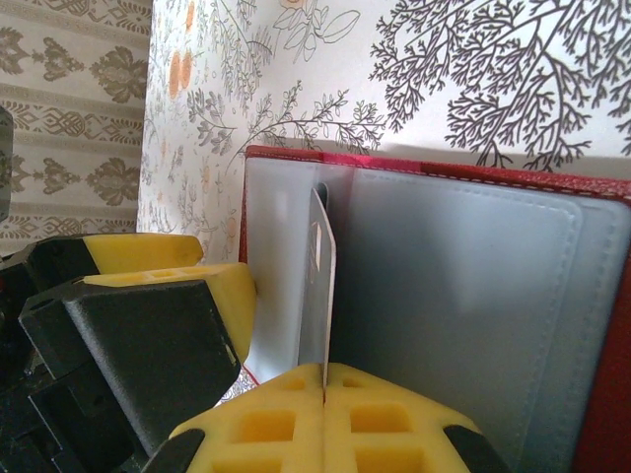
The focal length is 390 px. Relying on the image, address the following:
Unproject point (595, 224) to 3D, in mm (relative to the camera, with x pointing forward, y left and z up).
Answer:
(60, -44, 2)

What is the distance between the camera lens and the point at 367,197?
0.348ft

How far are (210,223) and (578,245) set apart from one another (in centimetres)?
20.9

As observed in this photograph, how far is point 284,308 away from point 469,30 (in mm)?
105

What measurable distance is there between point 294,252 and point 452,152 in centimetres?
6.6

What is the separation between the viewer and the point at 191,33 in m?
0.285

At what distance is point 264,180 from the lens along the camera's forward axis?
0.504ft

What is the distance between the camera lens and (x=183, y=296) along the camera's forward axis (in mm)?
117

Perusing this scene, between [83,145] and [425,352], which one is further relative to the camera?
[83,145]

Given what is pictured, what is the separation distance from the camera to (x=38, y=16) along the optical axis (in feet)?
1.423

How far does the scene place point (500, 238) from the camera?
0.241 feet

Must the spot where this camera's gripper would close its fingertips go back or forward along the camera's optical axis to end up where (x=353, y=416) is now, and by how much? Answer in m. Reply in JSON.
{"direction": "back", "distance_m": 0.024}

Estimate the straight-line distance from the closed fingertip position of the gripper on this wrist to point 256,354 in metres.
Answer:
0.081

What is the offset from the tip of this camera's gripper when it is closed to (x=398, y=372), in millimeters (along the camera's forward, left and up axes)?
(4, -19, 1)

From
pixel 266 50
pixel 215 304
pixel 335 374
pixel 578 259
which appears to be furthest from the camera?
pixel 266 50

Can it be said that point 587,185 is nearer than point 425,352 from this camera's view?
Yes

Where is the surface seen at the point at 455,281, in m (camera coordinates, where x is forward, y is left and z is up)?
(0.082, -0.029, -0.010)

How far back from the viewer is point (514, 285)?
0.071m

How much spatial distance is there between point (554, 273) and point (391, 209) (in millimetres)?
42

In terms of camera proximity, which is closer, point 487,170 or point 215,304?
point 487,170

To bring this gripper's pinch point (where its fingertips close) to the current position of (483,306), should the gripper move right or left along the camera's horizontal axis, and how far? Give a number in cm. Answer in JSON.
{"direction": "right", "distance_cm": 3.2}

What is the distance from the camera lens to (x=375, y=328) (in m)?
0.105

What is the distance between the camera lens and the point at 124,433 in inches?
4.59

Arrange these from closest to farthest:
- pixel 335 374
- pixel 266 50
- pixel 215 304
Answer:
pixel 335 374 < pixel 215 304 < pixel 266 50

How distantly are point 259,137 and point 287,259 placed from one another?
0.229ft

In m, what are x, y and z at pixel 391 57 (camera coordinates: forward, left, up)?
(0.107, -0.021, 0.050)
